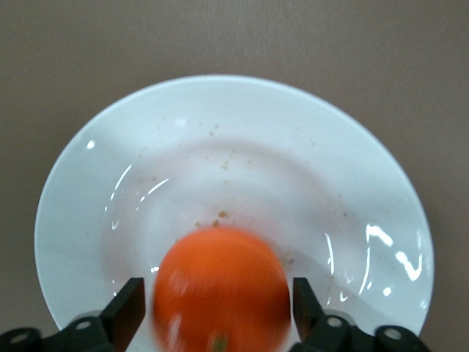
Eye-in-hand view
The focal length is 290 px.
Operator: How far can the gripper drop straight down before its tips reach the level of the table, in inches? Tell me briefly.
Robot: The drop is 1.3 inches.
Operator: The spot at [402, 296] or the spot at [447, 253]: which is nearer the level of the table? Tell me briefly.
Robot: It's the spot at [447, 253].
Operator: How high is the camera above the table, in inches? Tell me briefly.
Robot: The camera is at 6.9 inches.
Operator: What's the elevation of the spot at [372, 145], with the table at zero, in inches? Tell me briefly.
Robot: It's 1.4 inches up.
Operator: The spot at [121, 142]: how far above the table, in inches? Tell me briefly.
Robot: Its height is 0.7 inches.
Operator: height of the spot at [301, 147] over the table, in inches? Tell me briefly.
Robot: It's 0.7 inches up.
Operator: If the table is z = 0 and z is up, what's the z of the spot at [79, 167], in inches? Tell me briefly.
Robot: It's 1.0 inches up.
